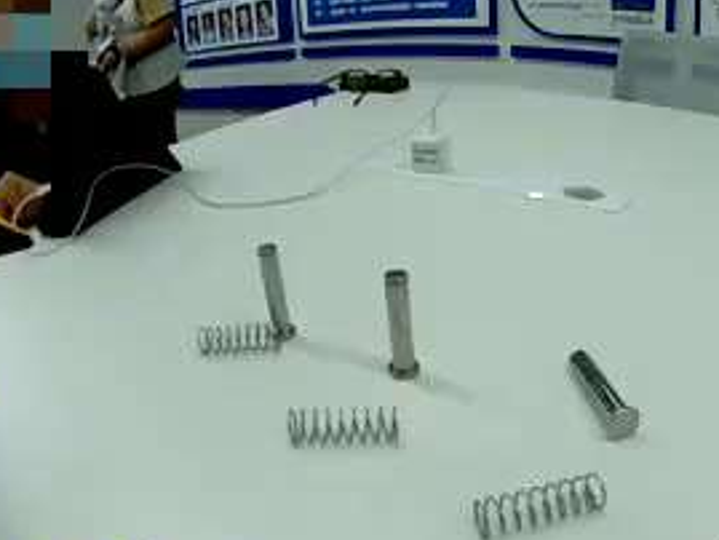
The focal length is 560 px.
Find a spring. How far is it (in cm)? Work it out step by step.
Position in the image: (314, 426)
Edge pixels: (290, 428), (399, 425)
Span in the image = sqrt((399 - 290)**2 + (428 - 425)**2) = 109 px
True span ~ 5.2 cm
Depth = focal length * true span / span in the image = 560 * 5.2 / 109 = 26.7 cm
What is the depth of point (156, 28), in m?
2.030
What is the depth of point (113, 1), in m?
1.939
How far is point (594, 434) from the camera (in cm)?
24.9
